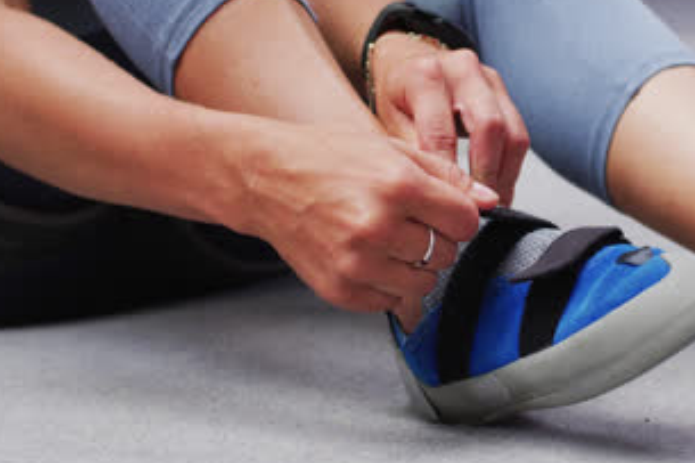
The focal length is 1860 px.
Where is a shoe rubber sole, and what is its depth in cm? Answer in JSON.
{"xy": [591, 350], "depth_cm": 112.1}
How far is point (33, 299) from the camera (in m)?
1.487
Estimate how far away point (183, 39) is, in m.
1.221
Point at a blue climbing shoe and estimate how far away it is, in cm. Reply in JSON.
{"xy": [550, 320], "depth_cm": 115.0}
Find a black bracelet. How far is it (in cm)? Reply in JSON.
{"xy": [411, 26], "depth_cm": 136.9}
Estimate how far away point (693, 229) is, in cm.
132.7
